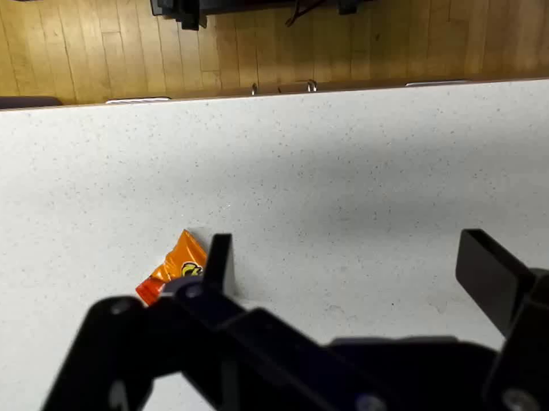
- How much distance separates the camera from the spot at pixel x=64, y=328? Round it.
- 58 cm
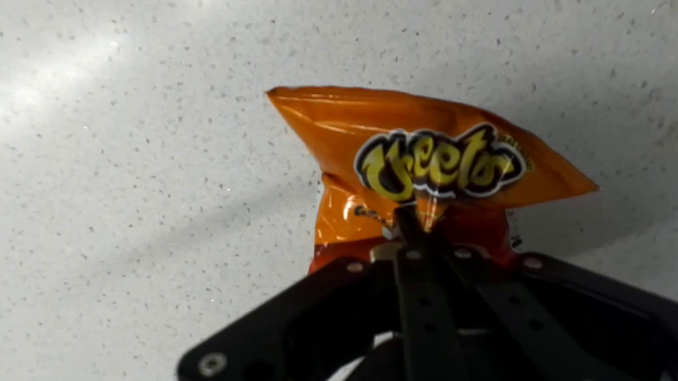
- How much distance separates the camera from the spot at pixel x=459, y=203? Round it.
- 15 cm
